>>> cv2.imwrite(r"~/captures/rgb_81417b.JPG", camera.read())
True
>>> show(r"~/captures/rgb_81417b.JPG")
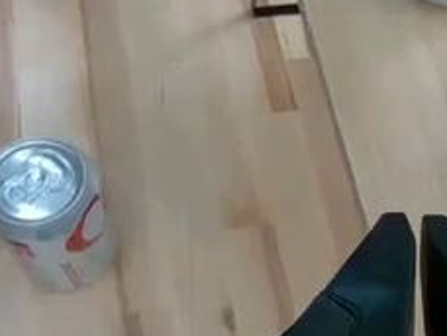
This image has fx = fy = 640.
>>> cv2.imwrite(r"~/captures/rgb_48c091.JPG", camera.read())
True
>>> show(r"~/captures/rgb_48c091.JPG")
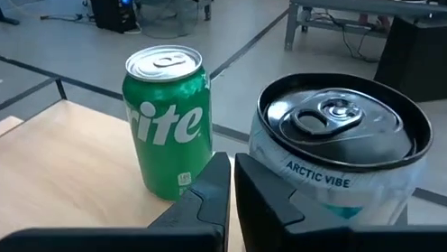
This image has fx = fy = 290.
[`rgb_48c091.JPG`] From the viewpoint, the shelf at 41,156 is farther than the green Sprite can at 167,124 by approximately 10.3 cm.
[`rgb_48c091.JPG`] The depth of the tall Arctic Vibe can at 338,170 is 8.1 cm.
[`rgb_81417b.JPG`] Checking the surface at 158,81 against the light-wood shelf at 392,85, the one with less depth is the light-wood shelf at 392,85.
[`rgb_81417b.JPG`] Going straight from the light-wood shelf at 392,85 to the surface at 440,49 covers 4.8 cm.
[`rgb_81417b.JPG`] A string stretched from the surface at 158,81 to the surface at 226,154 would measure 8.8 cm.
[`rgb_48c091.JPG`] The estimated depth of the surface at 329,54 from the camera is 266.8 cm.
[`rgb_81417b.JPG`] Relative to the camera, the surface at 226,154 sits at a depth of 53.7 cm.
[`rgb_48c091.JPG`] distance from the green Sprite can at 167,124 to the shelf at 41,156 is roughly 18.9 cm
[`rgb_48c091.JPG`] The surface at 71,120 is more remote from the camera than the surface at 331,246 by 31.2 cm.
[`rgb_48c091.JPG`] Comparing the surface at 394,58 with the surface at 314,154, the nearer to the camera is the surface at 314,154.
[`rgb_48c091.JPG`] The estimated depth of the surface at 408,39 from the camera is 181.3 cm.
